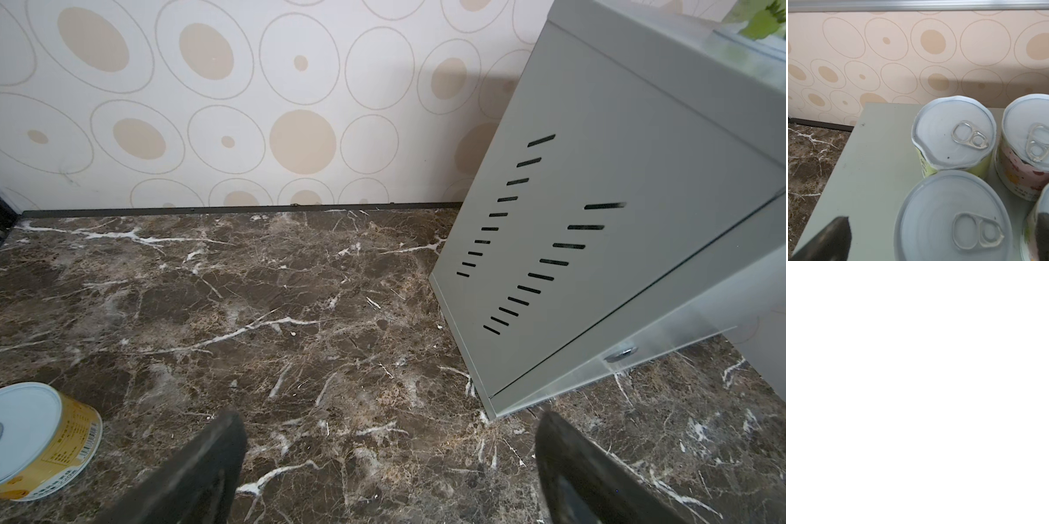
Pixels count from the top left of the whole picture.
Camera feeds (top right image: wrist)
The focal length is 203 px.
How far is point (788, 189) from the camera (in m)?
0.606
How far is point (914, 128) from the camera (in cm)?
18.3
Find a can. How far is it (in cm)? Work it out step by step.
Location: (951, 231)
Edge pixels: (894, 231), (1011, 231)
Span in pixels = 1011 - 894 = 117 px
True span ~ 7.5 cm
Depth = focal length * true span / span in pixels = 203 * 7.5 / 117 = 13.0 cm
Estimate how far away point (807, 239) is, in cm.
19.0
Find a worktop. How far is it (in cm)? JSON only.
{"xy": [866, 181], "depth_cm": 22.1}
